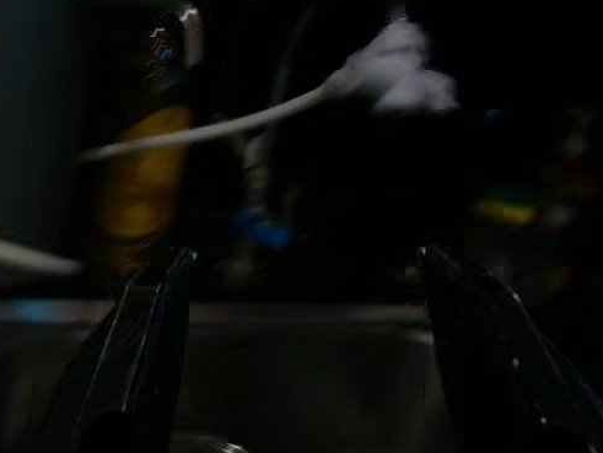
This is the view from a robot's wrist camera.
- distance camera to the point at (57, 3): 13.1 in.
- Distance (the point at (57, 3), the point at (409, 433)): 20.8 in.
- the point at (141, 39) distance from viewpoint: 16.8 in.
- deeper object, the point at (409, 433) vs the point at (500, 329): The point at (409, 433).
- true distance the point at (183, 274) to the point at (574, 179): 31.5 in.
- measured depth of the point at (265, 254): 20.8 in.
- the point at (183, 274) depth estimate: 3.6 in.
- measured depth of the point at (574, 179): 30.1 in.
